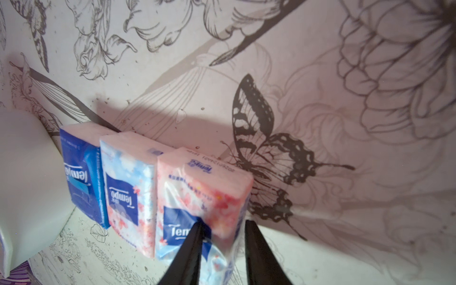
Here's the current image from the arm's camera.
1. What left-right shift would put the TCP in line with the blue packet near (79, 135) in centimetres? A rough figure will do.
That's 11 cm to the left.
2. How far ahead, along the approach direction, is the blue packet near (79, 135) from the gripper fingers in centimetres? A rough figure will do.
Approx. 5 cm.
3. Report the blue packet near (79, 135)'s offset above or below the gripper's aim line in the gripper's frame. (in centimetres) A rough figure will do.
About 3 cm up.
